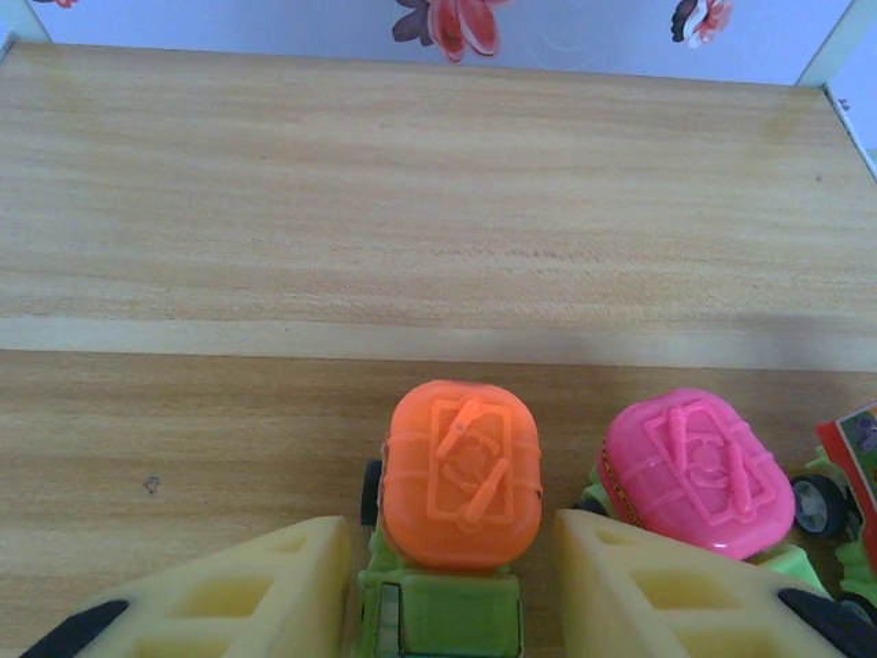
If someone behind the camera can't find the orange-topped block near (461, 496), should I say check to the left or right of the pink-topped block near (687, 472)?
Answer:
Left
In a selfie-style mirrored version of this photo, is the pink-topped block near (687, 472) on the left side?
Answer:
Yes
